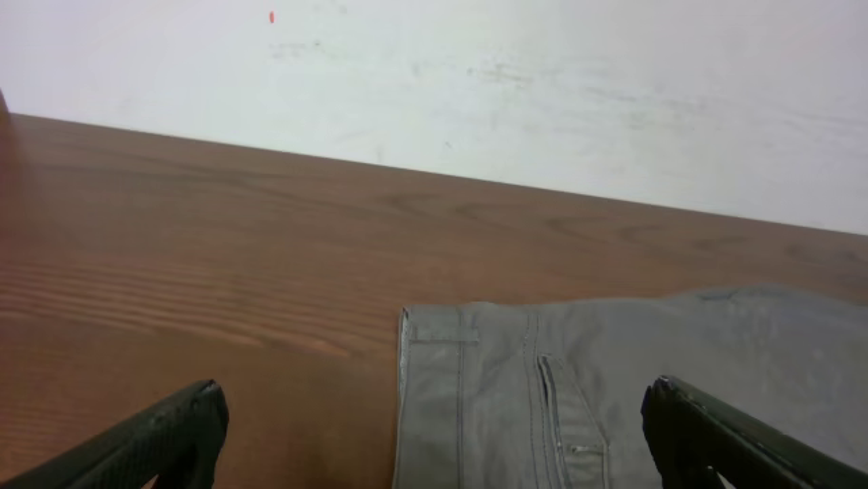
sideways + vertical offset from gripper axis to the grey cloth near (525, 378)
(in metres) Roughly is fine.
0.07 to the right and 0.16 down
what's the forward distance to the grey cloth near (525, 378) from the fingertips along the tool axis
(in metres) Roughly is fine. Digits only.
0.18
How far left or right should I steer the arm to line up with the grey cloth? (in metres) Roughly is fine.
0.07 to the right
